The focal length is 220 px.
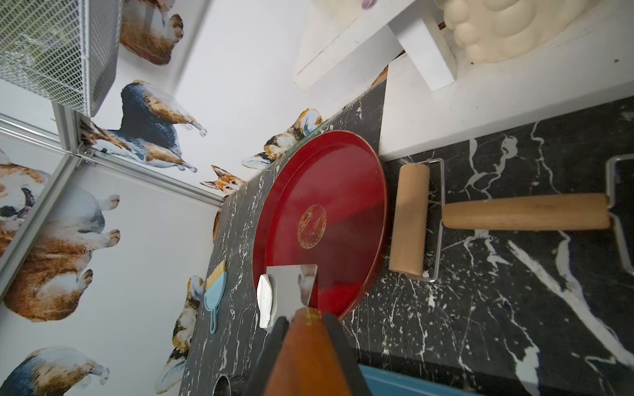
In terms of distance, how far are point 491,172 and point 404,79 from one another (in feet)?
0.542

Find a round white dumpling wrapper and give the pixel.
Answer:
(265, 301)

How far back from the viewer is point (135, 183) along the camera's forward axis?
0.704 meters

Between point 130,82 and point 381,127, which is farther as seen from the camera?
point 130,82

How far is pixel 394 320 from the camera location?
0.743ft

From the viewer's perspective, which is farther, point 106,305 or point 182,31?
point 106,305

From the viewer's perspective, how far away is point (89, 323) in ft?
1.840

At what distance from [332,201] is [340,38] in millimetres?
225

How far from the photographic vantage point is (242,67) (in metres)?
0.400

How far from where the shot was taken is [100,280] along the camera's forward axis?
23.41 inches

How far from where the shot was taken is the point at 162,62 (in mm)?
402

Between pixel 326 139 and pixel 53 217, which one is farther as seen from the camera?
pixel 53 217

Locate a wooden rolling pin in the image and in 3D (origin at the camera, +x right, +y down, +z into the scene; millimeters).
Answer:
(409,219), at (101, 18, 218)

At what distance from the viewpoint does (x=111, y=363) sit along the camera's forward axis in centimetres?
56.8

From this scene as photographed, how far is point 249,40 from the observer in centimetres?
35.9

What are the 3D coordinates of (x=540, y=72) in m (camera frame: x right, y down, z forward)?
(0.195, -0.100, 0.185)

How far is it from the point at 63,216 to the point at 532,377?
0.904 metres

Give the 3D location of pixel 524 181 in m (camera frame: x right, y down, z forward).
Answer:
(0.179, -0.014, 0.182)

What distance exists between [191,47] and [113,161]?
499 millimetres
